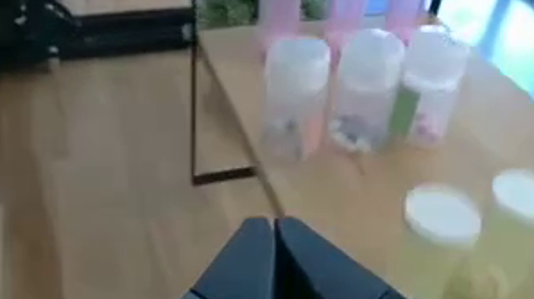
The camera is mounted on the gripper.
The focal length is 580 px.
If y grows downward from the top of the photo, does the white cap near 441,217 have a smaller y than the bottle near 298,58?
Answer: no
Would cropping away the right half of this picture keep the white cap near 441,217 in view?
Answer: no
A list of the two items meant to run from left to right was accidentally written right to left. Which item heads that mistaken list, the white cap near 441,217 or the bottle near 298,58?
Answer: the white cap
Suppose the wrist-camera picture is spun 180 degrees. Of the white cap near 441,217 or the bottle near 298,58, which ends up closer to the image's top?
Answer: the white cap
